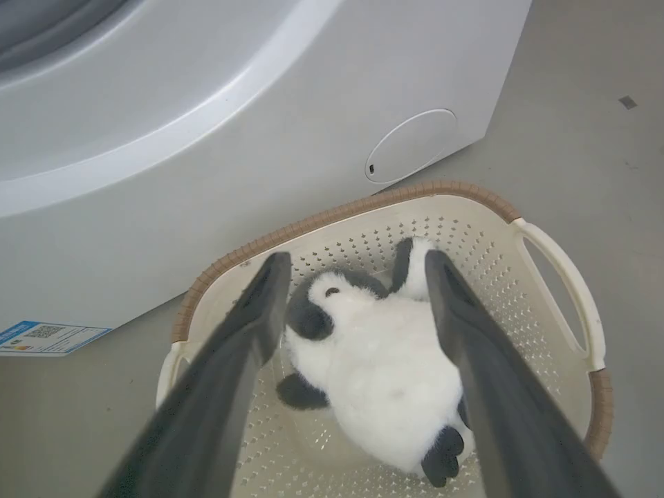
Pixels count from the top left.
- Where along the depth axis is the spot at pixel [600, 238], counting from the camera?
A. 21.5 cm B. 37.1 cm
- B
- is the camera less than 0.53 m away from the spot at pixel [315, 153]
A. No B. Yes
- B
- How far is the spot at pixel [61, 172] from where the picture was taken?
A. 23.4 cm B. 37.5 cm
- A
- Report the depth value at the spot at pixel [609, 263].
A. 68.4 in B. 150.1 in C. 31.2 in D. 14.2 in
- D
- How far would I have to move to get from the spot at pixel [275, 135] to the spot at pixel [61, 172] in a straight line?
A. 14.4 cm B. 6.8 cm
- A
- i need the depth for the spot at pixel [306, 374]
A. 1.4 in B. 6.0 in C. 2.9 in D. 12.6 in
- D
